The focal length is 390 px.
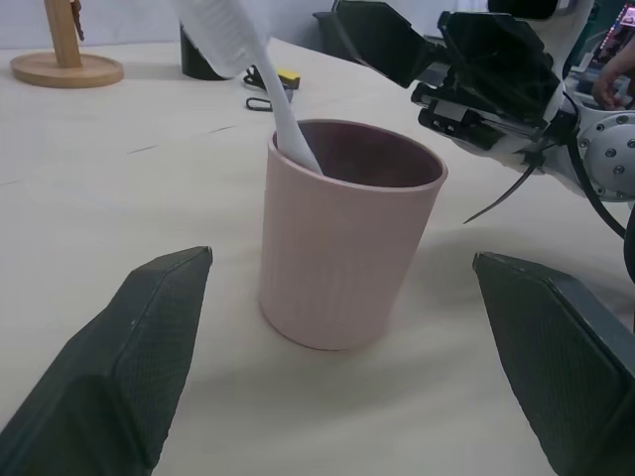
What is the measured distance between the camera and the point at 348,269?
167mm

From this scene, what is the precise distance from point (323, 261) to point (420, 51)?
0.378ft

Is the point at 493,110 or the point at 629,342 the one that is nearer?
the point at 629,342

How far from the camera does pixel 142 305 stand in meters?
0.066

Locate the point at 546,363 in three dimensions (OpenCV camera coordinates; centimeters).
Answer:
(4.2, 2.3, 7.1)

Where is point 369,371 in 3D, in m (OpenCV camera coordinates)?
(0.026, 0.065, 0.192)

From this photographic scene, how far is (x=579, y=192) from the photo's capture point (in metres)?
0.264

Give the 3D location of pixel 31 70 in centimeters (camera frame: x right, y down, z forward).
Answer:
(-33.9, -20.1, 46.2)

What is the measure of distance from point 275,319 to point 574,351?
15.0 centimetres

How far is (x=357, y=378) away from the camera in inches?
7.38

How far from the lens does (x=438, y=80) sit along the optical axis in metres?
0.206

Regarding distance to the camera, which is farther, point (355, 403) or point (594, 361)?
point (355, 403)

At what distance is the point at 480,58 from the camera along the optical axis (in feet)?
0.528

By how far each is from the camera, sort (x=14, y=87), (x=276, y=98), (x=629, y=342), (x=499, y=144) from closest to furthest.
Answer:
(x=629, y=342)
(x=276, y=98)
(x=499, y=144)
(x=14, y=87)

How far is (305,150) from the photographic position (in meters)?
0.162

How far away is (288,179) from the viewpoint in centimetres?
15.5

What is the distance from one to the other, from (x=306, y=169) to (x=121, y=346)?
0.104m

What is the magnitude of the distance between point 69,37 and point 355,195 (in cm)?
53.9

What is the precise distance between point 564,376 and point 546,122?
164 mm

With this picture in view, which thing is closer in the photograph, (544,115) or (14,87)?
(544,115)

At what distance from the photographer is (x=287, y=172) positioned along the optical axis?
6.05 inches

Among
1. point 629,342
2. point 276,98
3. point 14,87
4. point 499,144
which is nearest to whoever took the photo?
point 629,342

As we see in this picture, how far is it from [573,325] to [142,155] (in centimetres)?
35.5
